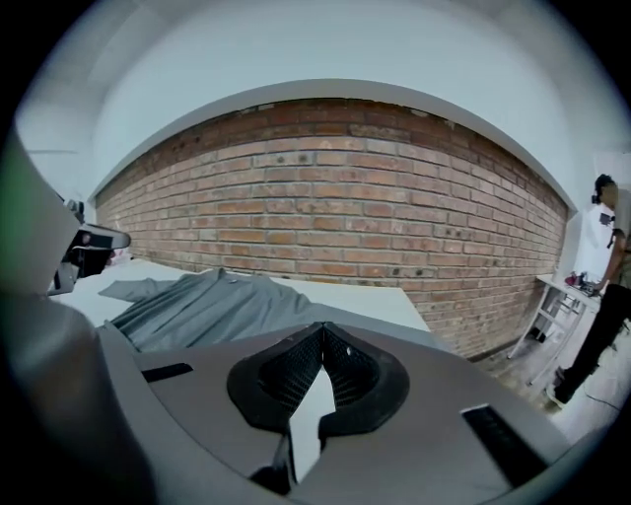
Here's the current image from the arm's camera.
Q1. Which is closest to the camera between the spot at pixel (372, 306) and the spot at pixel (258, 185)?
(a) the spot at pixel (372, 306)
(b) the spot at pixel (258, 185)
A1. (a) the spot at pixel (372, 306)

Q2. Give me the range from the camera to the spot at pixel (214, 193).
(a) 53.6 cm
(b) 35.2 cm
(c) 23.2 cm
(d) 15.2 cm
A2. (a) 53.6 cm

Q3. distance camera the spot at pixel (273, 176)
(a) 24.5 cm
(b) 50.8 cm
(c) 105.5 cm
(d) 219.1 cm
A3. (b) 50.8 cm

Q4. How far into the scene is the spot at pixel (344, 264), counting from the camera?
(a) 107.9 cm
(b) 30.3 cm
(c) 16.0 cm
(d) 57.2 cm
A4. (d) 57.2 cm

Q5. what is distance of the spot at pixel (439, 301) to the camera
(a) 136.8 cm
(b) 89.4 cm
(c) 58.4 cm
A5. (c) 58.4 cm

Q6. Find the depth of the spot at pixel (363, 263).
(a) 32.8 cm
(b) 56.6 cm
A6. (b) 56.6 cm

